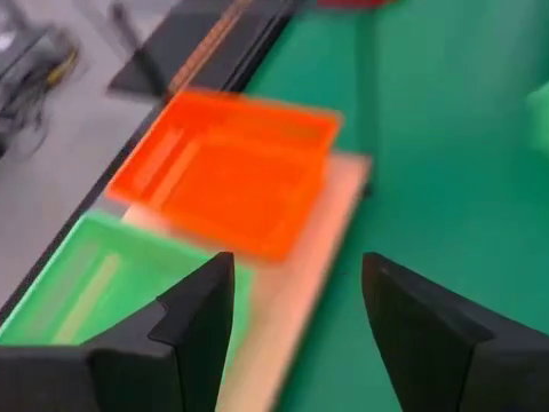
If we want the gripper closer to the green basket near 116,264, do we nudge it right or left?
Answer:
Left.
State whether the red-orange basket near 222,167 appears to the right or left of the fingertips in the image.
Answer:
Left.
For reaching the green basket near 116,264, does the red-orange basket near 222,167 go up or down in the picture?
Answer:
Down.
